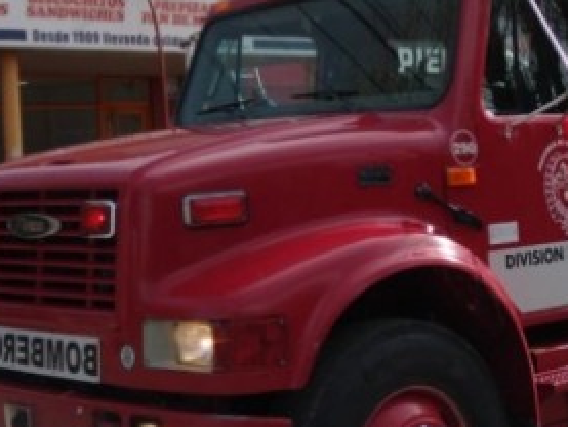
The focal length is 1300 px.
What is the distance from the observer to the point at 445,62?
509 cm

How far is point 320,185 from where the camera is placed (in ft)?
15.2

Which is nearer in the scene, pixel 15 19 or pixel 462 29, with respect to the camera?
pixel 462 29

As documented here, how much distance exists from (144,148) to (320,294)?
3.58 ft

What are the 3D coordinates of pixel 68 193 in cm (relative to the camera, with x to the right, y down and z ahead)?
(-77, -7, 473)

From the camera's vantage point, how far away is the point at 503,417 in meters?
4.87

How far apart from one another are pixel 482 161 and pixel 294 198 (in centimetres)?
86

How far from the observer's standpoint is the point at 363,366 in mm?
4415

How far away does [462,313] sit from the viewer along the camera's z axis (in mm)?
4896

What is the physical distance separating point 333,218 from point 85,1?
8.89 meters

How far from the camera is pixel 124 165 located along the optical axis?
460 cm

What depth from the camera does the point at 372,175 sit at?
4734 millimetres

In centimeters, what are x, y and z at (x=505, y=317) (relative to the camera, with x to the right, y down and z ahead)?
(83, 39, 484)

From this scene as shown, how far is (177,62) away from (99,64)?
0.89 metres

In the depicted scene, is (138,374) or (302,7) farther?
(302,7)

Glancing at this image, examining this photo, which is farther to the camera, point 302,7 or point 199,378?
point 302,7

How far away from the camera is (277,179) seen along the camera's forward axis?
457 cm

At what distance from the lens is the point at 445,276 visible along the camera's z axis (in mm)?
4738

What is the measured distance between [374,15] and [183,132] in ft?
3.08

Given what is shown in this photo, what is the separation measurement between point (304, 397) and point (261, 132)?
1.08 m

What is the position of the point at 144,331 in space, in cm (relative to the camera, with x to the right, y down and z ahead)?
(-46, 39, 435)

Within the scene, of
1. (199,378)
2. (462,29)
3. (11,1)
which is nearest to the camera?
(199,378)

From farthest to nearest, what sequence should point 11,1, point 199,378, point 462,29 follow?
point 11,1 > point 462,29 > point 199,378
